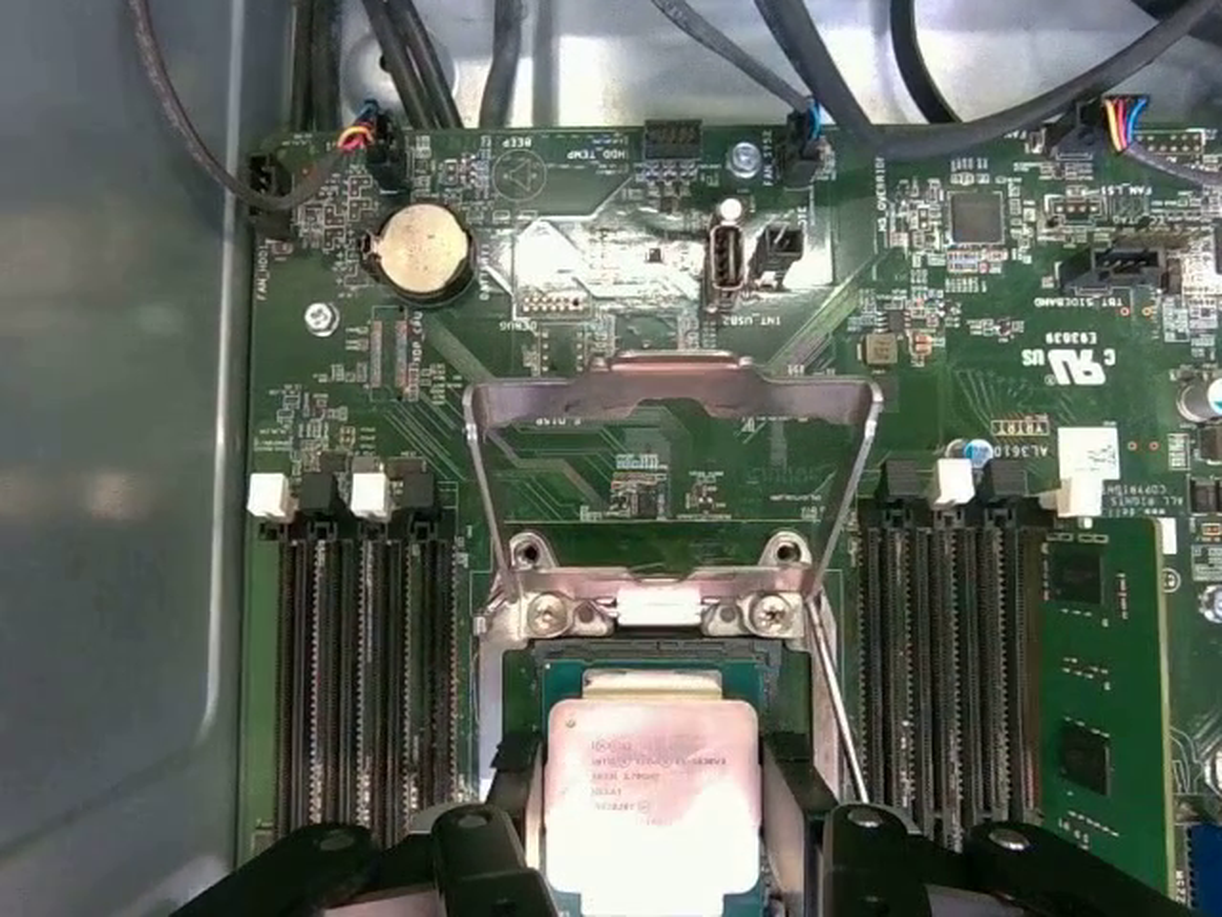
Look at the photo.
The true width of the coin battery is 2.1 cm.
The photo places the green card at a depth of 13.8 cm.
